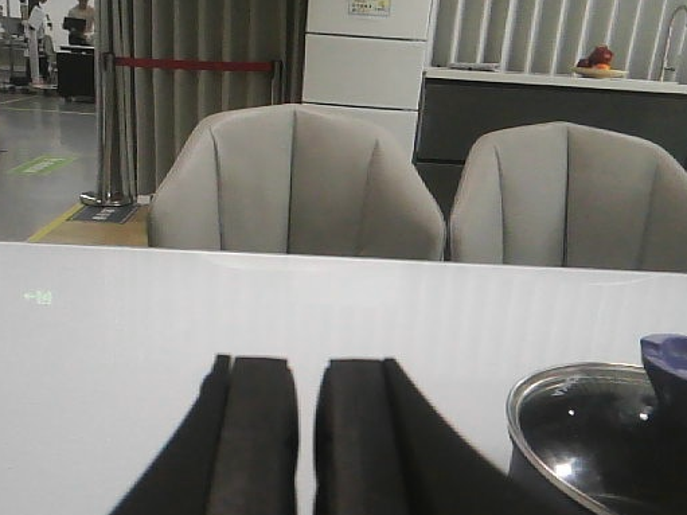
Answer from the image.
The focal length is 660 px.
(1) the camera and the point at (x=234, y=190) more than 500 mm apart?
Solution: yep
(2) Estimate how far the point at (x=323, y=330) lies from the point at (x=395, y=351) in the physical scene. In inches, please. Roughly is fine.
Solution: 3 in
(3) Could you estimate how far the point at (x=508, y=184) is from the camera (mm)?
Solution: 1193 mm
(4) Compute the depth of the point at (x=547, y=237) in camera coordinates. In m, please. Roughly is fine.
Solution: 1.22 m
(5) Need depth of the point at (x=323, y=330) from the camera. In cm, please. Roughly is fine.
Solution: 67 cm
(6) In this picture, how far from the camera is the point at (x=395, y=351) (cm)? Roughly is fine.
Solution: 63 cm
